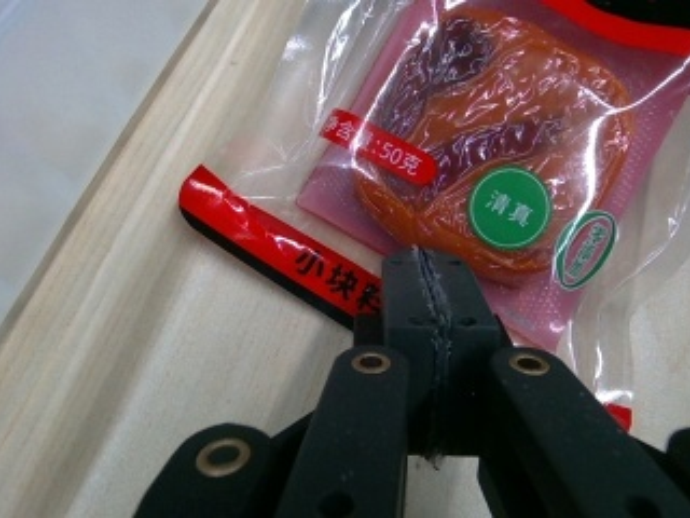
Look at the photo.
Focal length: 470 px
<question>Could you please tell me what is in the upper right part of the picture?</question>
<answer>It is a sealed clear plastic packet with a brownish-orange food item inside.</answer>
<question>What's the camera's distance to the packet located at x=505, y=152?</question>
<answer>11.0 centimeters.</answer>
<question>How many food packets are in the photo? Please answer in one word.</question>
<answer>One</answer>
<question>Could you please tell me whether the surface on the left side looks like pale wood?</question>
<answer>Yes, the surface there looks like pale wood with a visible grain.</answer>
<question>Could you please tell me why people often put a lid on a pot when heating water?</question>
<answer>A lid keeps heat in, so the water boils sooner and less energy is wasted.</answer>
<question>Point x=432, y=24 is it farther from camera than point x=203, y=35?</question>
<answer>No.</answer>
